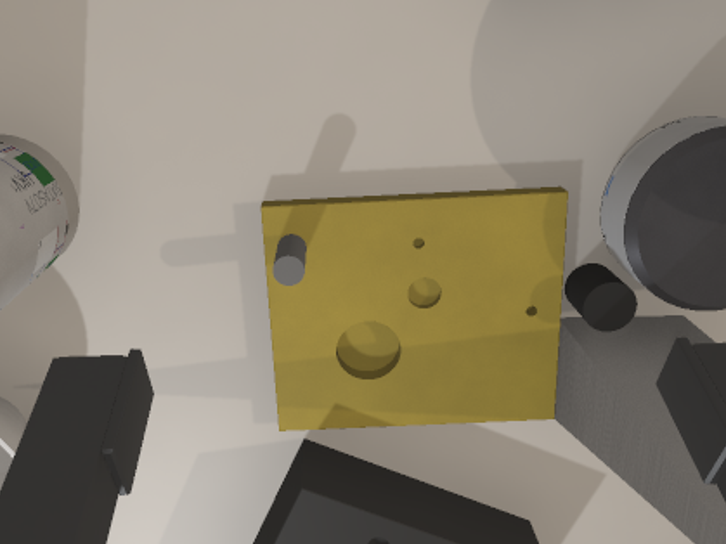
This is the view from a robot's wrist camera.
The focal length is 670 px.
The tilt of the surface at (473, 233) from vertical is 90 degrees.
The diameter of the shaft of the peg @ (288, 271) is 0.014 meters.
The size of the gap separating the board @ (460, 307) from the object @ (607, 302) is 0.004 meters.
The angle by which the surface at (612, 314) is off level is 0 degrees.
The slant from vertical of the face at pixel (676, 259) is 90 degrees.
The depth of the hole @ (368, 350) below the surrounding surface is 0.009 meters.
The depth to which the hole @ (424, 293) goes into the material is 0.004 meters.
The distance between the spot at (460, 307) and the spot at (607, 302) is 0.067 meters.
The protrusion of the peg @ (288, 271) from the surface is 0.030 meters.
